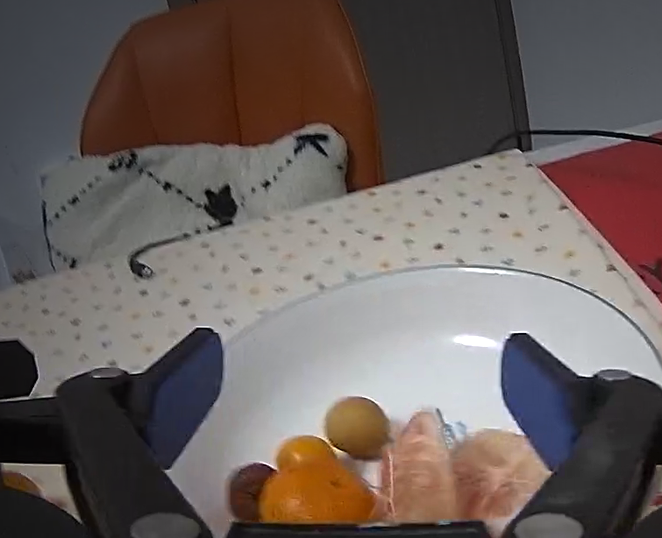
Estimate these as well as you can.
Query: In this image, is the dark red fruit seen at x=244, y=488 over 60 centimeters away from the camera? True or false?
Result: False.
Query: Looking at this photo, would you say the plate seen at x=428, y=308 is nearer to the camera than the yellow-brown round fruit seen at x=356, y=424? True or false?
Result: False.
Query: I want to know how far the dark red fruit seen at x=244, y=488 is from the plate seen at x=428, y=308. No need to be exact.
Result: Around 13 centimeters.
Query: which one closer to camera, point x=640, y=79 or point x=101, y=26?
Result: Point x=640, y=79.
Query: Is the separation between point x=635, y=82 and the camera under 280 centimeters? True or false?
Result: True.
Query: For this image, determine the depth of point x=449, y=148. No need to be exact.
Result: Around 186 centimeters.
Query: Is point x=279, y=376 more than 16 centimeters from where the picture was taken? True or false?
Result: True.
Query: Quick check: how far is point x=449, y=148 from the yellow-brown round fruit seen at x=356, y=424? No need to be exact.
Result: Around 168 centimeters.
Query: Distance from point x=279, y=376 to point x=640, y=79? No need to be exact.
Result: Around 112 centimeters.
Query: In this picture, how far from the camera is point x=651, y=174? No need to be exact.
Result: Around 44 centimeters.
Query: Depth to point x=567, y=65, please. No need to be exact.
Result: Around 145 centimeters.
